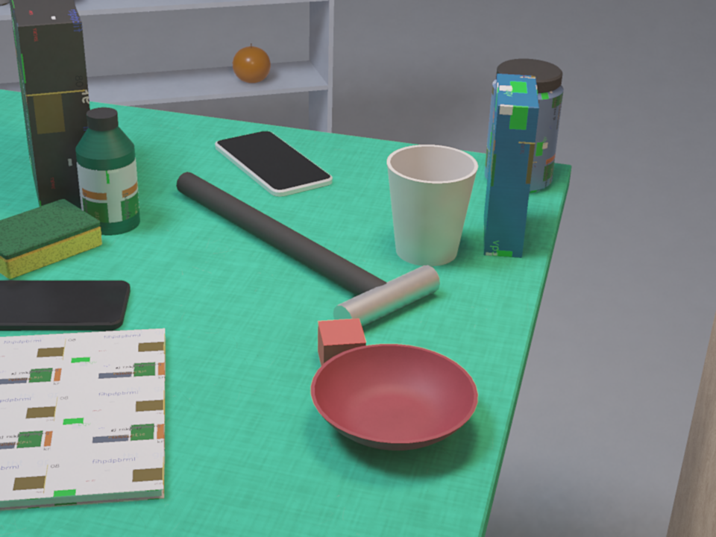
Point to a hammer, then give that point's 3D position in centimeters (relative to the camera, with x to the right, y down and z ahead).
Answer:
(317,257), at (-3.9, -1.0, 108.1)

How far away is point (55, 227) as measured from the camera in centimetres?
110.6

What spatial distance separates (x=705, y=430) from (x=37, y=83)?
2.684 feet

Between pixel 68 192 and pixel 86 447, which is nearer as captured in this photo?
pixel 86 447

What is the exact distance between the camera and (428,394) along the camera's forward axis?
0.92 meters

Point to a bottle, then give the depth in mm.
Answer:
(108, 173), 1118 mm

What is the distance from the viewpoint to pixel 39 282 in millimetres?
1053

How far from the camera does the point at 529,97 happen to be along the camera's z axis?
107.7 cm

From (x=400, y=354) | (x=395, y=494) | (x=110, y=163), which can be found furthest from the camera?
(x=110, y=163)

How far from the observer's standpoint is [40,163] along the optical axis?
1.15m

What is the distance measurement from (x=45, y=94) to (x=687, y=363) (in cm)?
157.7

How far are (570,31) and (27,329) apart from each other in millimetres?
3450

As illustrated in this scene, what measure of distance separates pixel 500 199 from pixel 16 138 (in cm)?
60.8

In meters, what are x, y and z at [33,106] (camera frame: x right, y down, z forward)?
(-0.321, -0.160, 1.122)

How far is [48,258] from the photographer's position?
109.1 cm

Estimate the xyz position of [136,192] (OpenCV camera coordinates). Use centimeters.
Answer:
(-22.5, -7.8, 115.3)

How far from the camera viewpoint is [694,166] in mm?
3142

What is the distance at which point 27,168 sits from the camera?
128.2 centimetres

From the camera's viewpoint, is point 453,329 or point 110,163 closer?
point 453,329
